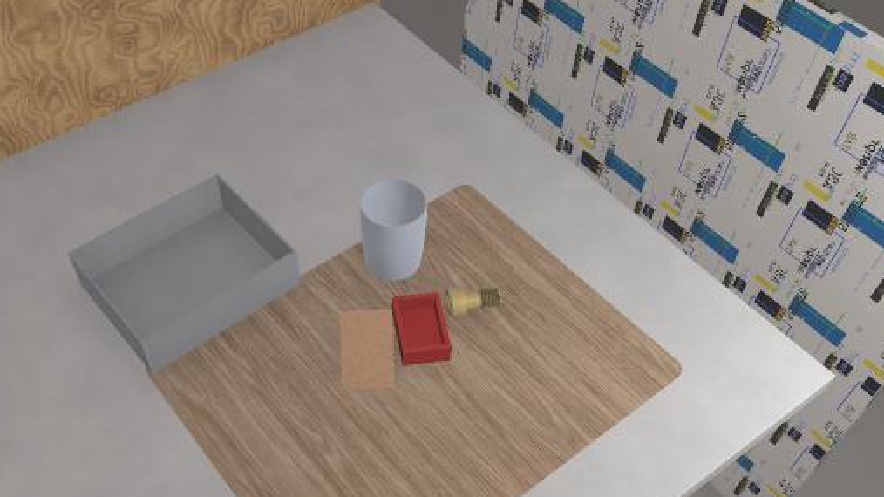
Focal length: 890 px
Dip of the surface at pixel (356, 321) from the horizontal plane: 35°
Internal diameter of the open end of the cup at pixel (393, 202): 68 mm
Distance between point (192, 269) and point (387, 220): 225 mm
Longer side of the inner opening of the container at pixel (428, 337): 62 mm
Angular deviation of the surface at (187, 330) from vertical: 0°
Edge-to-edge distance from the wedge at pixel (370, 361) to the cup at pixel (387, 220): 73 mm
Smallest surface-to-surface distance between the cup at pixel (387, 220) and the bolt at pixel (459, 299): 50 mm
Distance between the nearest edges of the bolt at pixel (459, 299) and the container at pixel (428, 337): 9 mm
